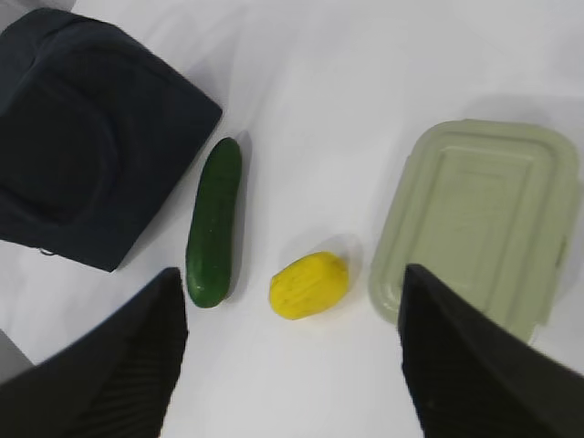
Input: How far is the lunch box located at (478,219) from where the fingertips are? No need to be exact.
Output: It measures 18 centimetres.
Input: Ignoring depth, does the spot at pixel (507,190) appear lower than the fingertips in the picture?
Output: No.
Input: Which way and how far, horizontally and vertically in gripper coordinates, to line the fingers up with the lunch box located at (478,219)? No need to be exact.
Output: Move 11 centimetres to the right and 5 centimetres down.
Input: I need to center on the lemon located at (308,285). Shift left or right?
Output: That's right.
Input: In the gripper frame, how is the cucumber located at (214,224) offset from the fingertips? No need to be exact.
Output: The TCP reaches the cucumber located at (214,224) after a tool-frame translation of 7 centimetres to the left, 12 centimetres down and 29 centimetres forward.
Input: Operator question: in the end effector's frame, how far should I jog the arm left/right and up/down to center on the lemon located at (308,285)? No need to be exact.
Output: The sideways and vertical offset from the gripper's axis to the lemon located at (308,285) is 2 centimetres to the right and 13 centimetres down.
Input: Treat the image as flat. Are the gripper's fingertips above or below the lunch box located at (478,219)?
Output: In the image, the gripper's fingertips are below the lunch box located at (478,219).
